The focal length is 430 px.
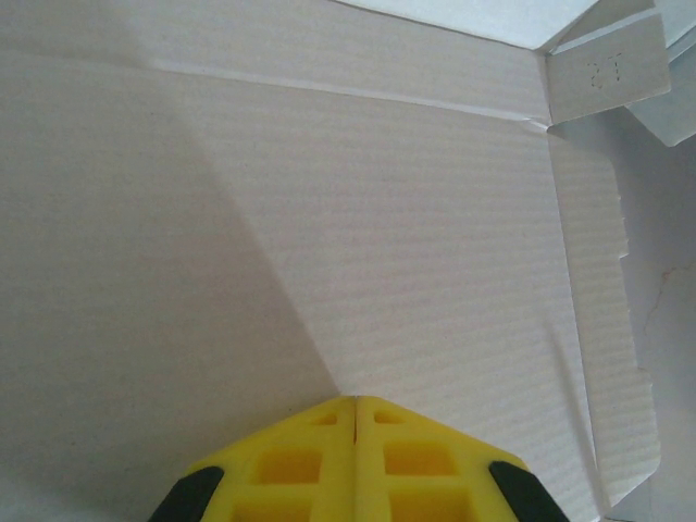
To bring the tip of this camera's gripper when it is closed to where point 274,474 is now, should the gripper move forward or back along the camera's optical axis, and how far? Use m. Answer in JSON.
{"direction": "back", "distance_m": 0.022}

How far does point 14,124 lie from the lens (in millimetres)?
74

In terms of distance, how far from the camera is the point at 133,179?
0.082 m

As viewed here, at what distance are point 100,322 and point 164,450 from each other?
0.026 meters

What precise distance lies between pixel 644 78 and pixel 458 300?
9.0 centimetres

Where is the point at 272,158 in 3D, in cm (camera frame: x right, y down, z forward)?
(-1.7, -2.3, 9.6)

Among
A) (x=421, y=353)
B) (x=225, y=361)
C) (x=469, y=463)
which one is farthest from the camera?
(x=421, y=353)

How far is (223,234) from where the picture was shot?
0.089m

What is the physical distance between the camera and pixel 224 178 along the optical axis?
90mm

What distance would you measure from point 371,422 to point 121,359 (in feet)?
0.154

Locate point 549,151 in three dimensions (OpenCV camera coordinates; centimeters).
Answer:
(6.9, -3.7, 14.6)

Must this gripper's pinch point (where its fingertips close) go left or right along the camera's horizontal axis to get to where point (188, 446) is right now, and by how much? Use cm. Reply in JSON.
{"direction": "left", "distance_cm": 3.2}

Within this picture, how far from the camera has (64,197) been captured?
76 mm

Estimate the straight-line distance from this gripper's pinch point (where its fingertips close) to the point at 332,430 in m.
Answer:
0.020

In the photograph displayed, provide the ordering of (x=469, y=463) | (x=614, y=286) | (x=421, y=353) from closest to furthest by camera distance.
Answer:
(x=469, y=463)
(x=421, y=353)
(x=614, y=286)

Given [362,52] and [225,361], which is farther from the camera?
[362,52]

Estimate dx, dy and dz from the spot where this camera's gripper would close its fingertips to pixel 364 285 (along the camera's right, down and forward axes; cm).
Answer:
(0.2, -2.9, 1.0)

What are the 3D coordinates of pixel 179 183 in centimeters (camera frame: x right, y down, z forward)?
(-3.4, -1.6, 8.6)

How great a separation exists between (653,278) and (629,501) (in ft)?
0.272

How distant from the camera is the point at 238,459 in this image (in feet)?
0.216

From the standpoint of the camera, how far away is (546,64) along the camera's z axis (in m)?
0.151

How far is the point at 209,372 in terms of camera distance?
0.084 meters

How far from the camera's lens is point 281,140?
98mm

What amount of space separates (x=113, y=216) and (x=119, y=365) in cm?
2.7

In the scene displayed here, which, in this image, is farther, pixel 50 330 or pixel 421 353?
pixel 421 353

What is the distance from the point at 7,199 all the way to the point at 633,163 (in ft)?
0.666

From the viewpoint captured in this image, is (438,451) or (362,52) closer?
(438,451)
